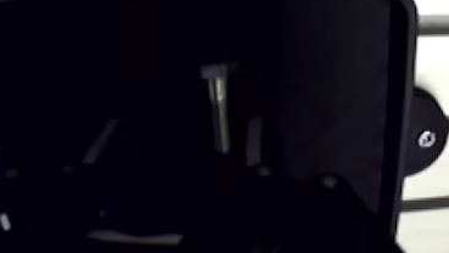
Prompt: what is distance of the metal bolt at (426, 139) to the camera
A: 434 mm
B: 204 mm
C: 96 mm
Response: B

